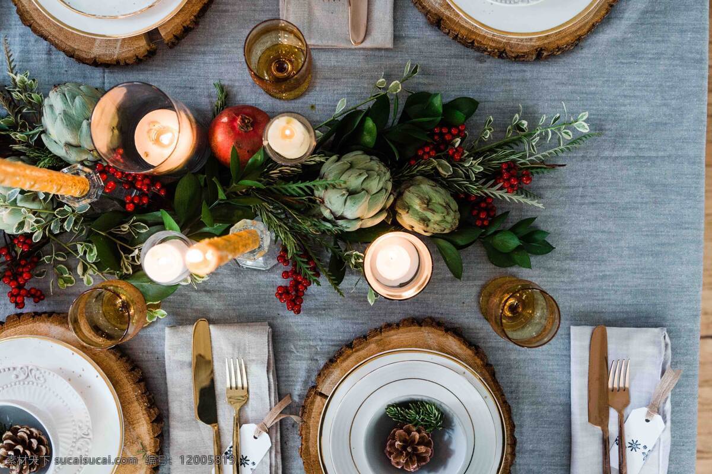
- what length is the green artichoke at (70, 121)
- 4.2 in.
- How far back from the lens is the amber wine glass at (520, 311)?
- 33.1 in.
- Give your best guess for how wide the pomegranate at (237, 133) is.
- 3.4 in.
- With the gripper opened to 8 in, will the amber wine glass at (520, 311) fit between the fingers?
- Yes.
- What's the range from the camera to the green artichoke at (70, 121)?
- 29.2 in.
